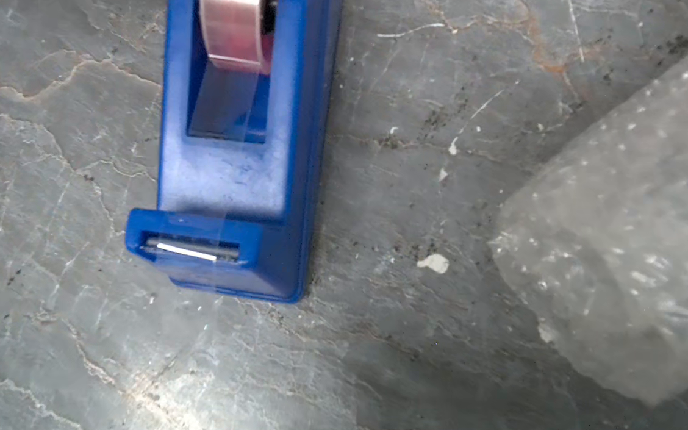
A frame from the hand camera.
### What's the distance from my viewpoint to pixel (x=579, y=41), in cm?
20.9 centimetres.

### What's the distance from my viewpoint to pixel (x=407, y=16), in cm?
21.3 centimetres.

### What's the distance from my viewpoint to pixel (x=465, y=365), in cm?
17.6 centimetres.

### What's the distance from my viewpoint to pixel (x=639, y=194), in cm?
13.5 centimetres.

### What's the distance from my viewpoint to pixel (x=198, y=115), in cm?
14.2 centimetres.

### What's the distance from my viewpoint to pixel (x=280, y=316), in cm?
18.0 centimetres.

